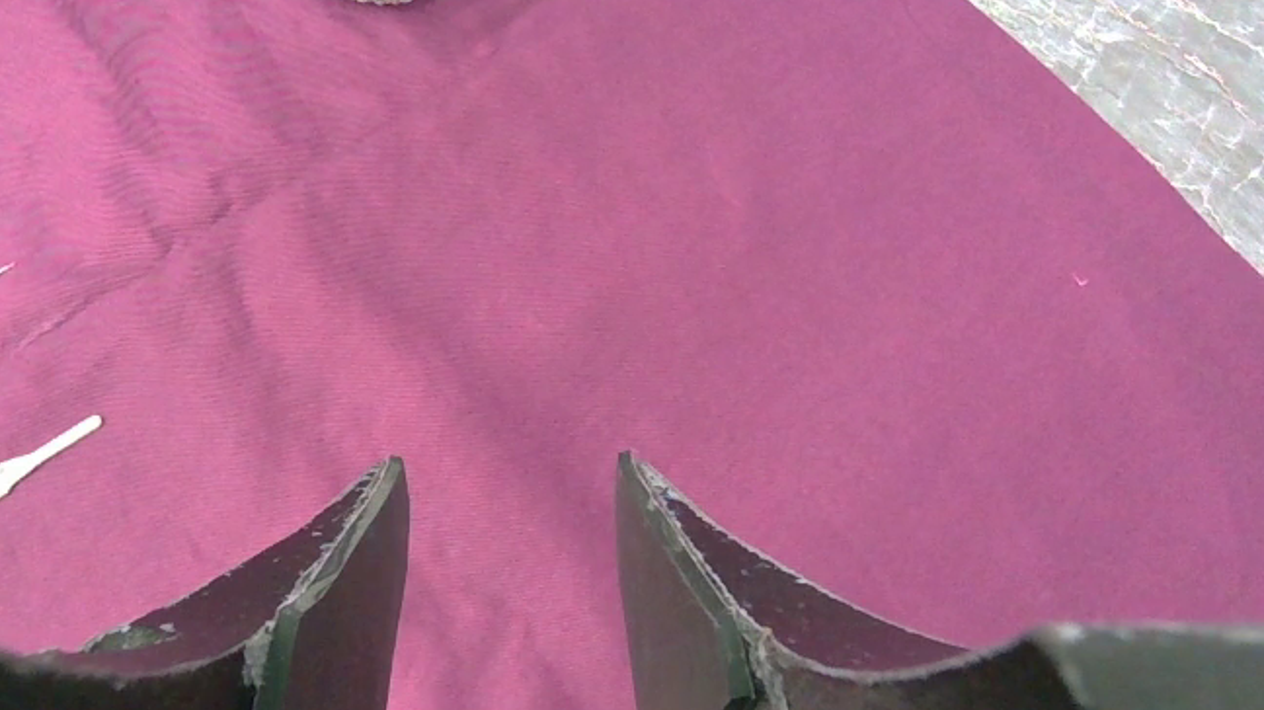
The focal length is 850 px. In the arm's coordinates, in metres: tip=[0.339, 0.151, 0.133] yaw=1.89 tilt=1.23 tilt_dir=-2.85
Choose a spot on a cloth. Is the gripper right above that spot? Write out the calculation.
Cloth: pixel (675, 203)
Where the gripper would land: (479, 564)
Offset right in the image ≈ 0.070 m
Offset up in the image ≈ 0.130 m
Image right, in the arm's axes = (cos(yaw), sin(yaw)) = (cos(1.89), sin(1.89)) = (-0.314, 0.949)
Image up, in the arm's axes = (-sin(yaw), cos(yaw)) = (-0.949, -0.314)
Move = offset right × image right + offset up × image up = 0.070 × (-0.314, 0.949) + 0.130 × (-0.949, -0.314) = (-0.145, 0.026) m
Goal = tip + move = (0.339, 0.151) + (-0.145, 0.026) = (0.194, 0.177) m
Length of the move = √((-0.145)² + 0.026²) = 0.147 m
Lined up (within 0.02 m)? 0.147 ≥ 0.02, so no
